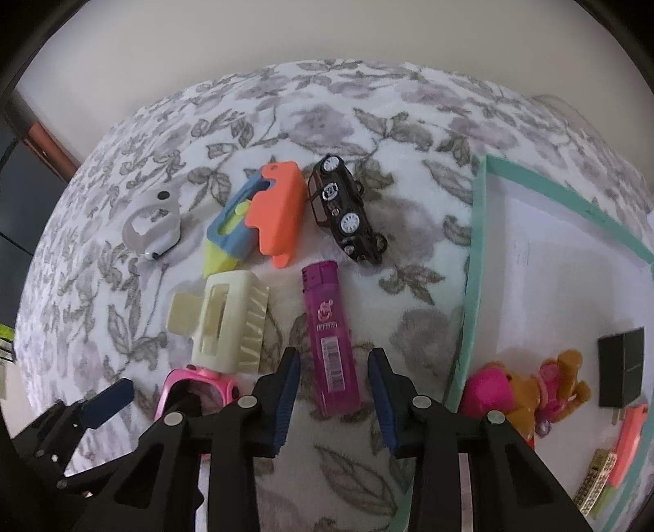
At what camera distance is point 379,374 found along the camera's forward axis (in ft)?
0.315

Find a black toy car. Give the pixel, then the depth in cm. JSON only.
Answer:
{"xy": [345, 212], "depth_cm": 12.1}

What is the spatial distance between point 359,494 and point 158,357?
15.6 centimetres

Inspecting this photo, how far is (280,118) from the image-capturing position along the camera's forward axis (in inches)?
8.08

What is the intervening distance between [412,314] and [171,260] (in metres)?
0.176

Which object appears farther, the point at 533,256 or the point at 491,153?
the point at 491,153

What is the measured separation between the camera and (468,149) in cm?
16.1

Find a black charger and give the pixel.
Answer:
[622,365]

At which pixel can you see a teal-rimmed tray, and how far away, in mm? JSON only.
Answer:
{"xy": [473, 265], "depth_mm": 117}

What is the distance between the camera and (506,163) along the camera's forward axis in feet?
0.398

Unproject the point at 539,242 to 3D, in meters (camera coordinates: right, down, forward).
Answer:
(0.143, -0.031, 0.127)

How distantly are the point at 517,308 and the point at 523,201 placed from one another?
0.084 meters

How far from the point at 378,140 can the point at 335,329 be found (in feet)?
0.504

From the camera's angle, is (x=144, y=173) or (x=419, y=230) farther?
(x=144, y=173)

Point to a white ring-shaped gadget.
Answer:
(153, 230)

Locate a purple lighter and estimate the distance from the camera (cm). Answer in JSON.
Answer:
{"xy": [331, 339], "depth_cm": 12.2}

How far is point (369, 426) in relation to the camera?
115 millimetres

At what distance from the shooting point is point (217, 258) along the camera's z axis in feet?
0.472

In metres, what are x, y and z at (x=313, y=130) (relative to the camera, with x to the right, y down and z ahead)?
(-0.016, -0.140, 0.190)

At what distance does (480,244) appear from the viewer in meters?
0.111

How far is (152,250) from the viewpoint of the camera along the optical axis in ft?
0.540

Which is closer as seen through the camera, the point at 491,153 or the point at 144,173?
the point at 491,153
